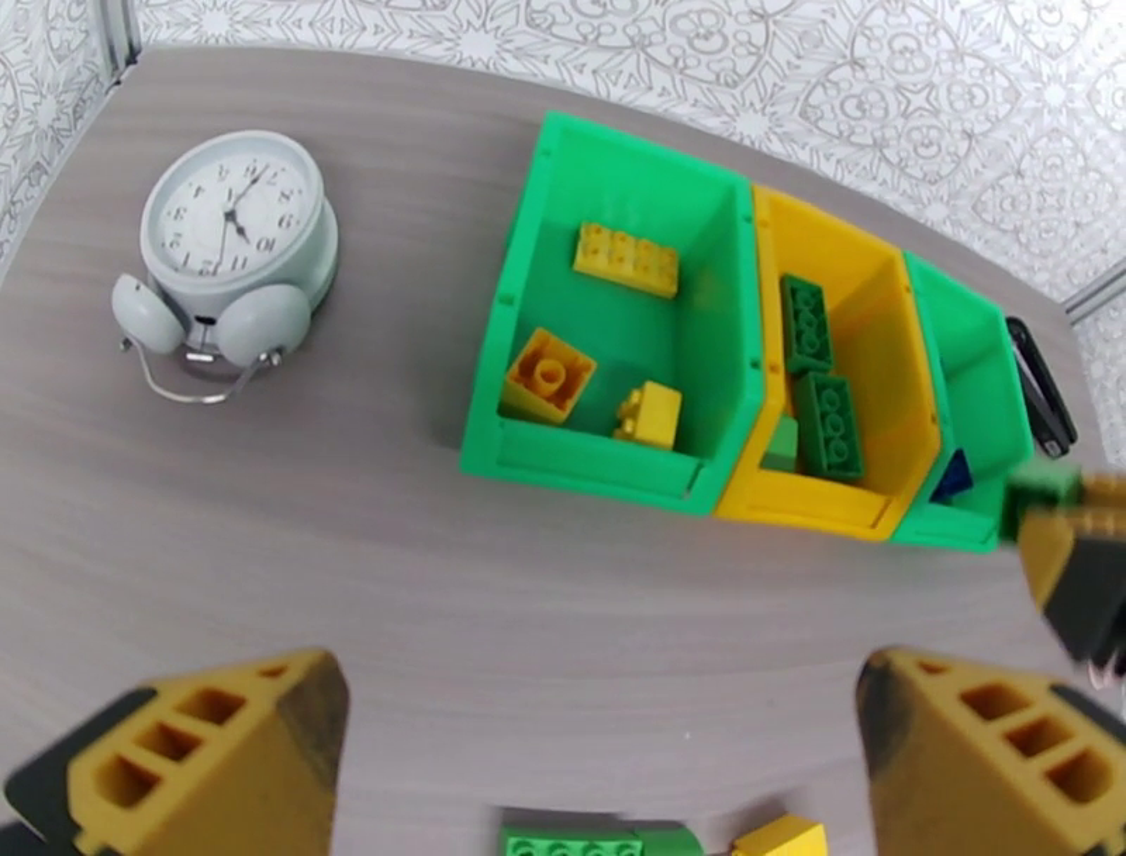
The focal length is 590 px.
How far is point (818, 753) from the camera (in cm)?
27.5
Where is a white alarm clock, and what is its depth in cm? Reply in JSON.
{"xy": [239, 235], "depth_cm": 23.6}
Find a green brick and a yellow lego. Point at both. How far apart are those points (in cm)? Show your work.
Green brick: at (826, 414), depth ≈ 33.2 cm
Yellow lego: at (607, 254), depth ≈ 33.8 cm
Offset across the image ≈ 16.1 cm
Depth offset = 33.8 - 33.2 = 0.6 cm
Total distance = √(offset across the image² + depth offset²) = √(16.1² + 0.6²) = 16.1 cm
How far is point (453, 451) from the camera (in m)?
0.279
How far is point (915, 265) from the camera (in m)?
0.333
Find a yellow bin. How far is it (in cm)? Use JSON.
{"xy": [811, 245], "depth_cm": 33.6}
